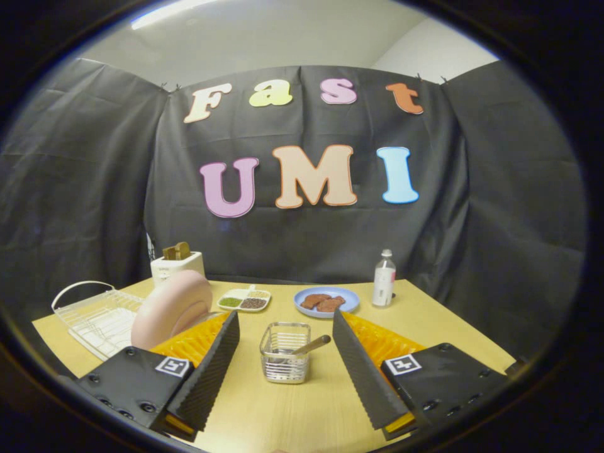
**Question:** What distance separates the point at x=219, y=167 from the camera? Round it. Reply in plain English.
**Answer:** It's 0.92 m away.

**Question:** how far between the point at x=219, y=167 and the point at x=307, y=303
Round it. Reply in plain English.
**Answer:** It's about 0.81 m.

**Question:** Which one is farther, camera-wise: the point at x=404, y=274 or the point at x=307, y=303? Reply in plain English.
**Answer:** My answer is the point at x=404, y=274.

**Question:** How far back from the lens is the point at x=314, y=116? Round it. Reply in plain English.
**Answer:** Depth: 0.88 m.

